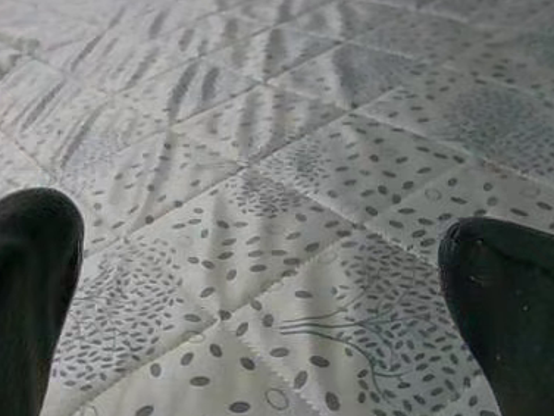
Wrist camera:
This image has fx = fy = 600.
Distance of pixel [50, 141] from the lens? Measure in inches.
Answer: 19
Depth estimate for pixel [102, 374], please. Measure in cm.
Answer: 28
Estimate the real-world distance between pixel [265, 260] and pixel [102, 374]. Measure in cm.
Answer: 10
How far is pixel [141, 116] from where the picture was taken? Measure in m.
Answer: 0.49
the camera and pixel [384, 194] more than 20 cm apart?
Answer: Yes.
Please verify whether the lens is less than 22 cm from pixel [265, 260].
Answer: No.
